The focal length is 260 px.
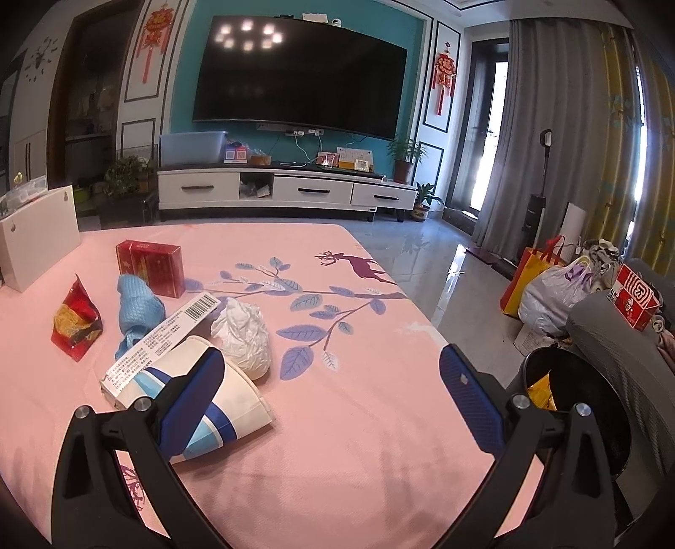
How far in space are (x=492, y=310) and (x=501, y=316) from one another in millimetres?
64

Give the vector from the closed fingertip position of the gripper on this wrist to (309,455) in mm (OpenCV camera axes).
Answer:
(-18, 85, 14)

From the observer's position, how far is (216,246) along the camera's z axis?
392 mm

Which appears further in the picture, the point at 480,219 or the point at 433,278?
the point at 480,219

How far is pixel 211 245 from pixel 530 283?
3.657ft

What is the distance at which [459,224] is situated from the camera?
2.538m

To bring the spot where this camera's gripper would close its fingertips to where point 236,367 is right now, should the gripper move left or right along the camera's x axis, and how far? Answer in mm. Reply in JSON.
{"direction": "left", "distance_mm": 68}

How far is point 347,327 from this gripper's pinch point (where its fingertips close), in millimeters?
144

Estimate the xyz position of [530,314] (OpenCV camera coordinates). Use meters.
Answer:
(0.786, 0.162, 0.814)

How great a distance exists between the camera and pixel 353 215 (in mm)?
2118

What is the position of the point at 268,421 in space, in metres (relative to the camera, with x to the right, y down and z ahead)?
(-0.044, 0.098, 0.149)

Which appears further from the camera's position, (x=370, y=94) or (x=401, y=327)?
(x=370, y=94)

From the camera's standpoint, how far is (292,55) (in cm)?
146.8

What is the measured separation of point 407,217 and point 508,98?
5.195 ft

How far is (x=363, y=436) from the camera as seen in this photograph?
0.162m

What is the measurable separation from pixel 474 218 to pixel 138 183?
3.115 meters

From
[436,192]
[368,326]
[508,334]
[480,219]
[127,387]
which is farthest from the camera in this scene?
[436,192]

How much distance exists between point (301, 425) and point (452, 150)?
116.36 inches

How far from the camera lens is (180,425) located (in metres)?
0.064

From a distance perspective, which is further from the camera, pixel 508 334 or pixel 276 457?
pixel 508 334

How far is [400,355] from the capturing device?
243mm

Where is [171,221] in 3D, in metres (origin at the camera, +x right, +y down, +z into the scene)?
(-1.181, -0.385, 1.588)

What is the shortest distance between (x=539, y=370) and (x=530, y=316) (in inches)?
29.39

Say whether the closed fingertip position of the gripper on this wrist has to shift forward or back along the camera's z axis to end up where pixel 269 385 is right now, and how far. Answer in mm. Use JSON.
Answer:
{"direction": "forward", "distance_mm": 61}

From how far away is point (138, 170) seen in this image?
1.394m

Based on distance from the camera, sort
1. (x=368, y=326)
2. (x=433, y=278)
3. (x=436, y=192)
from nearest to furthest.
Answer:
1. (x=368, y=326)
2. (x=433, y=278)
3. (x=436, y=192)

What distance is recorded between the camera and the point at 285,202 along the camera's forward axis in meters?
1.843
